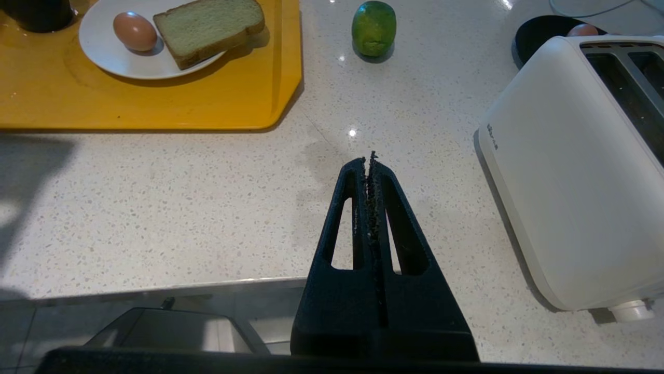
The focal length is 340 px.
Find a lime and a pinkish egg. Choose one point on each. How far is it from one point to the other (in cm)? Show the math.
Lime: at (373, 28), depth ≈ 44.1 cm
Pinkish egg: at (135, 31), depth ≈ 40.9 cm
Offset in the image plane ≈ 29.8 cm
Depth offset = 44.1 - 40.9 = 3.2 cm
Distance = sqrt(offset in the image plane^2 + depth offset^2) = sqrt(29.8^2 + 3.2^2) = 30.0 cm
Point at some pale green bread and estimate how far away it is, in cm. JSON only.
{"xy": [210, 28], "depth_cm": 43.0}
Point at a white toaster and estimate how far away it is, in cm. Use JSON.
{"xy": [576, 171], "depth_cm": 27.5}
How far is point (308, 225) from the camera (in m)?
0.35
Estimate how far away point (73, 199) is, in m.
0.34
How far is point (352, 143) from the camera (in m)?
0.41
